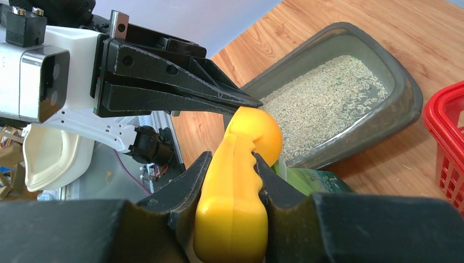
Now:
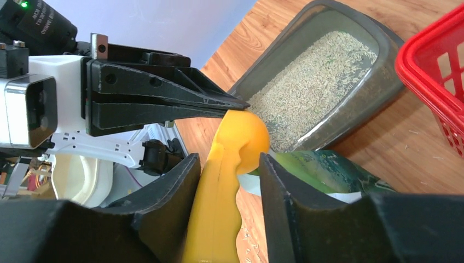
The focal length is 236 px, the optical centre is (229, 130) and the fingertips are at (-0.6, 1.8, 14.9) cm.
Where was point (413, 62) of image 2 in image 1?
[443, 110]
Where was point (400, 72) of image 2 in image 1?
[427, 115]
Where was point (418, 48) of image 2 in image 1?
[452, 101]
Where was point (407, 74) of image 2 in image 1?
[434, 119]
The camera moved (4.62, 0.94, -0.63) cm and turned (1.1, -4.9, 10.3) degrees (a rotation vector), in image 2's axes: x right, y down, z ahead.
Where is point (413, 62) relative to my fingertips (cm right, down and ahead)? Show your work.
In image 1: (443, 110)
Lens distortion: small
Without the rotation = (443, 110) rotated by (-1.1, 4.9, -10.3) degrees = (475, 70)
Shift in x = 475 − 413 = 62 px
Pixels from centre = 475 − 229 = 246 px
Depth = (focal length × move right − pixels from centre × move ahead) ÷ shift = (236 × 4.62 − 246 × (-0.63)) ÷ 62 = (1090.32 − (-154.98)) ÷ 62 = 1245.3 ÷ 62 = 20.1 cm
Right of the camera ≈ 15.9 cm
Down from the camera ≈ -5.8 cm
From the fingertips = (right, down, depth) − fingertips = (15.9, -5.8, 20.1) − (-0.6, 1.8, 14.9) = (16.5, -7.6, 5.2) cm
Is that point where the fingertips would close? no
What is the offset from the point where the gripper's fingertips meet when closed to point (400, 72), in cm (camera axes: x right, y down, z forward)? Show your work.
In image 1: (427, 115)
Lens distortion: small
Without the rotation = (427, 115) rotated by (-1.1, 4.9, -10.3) degrees = (457, 79)
Shift in x = 457 − 400 = 57 px
Pixels from centre = 457 − 229 = 228 px
Depth = (focal length × move right − pixels from centre × move ahead) ÷ shift = (236 × 4.62 − 228 × (-0.63)) ÷ 57 = (1090.32 − (-143.64)) ÷ 57 = 1233.96 ÷ 57 = 21.6 cm
Right of the camera ≈ 15.9 cm
Down from the camera ≈ -5.4 cm
From the fingertips = (right, down, depth) − fingertips = (15.9, -5.4, 21.6) − (-0.6, 1.8, 14.9) = (16.5, -7.2, 6.7) cm
Is that point where the fingertips would close? no
